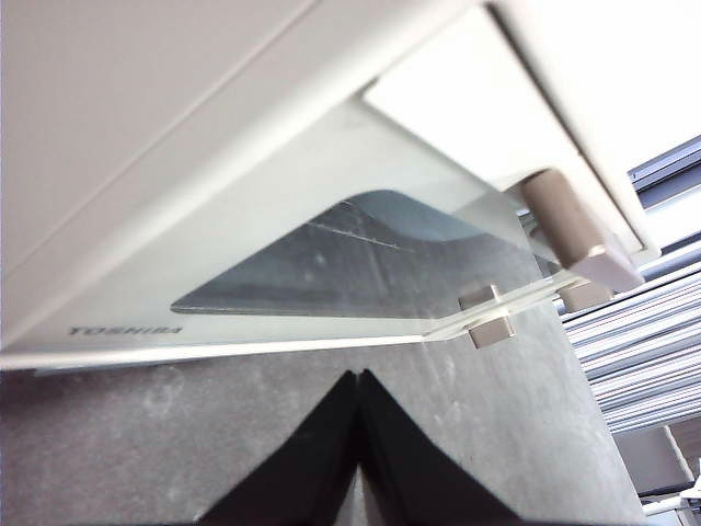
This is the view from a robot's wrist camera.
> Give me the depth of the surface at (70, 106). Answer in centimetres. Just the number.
11.6
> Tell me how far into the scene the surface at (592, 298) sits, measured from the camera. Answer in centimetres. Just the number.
35.5
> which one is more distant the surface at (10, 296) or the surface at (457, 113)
surface at (10, 296)
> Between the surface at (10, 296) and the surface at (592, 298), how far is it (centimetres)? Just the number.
34.1
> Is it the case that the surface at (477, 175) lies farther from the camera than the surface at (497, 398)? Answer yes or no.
No.
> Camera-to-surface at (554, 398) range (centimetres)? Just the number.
74.7
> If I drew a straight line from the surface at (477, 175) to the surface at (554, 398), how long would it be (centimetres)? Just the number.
70.8
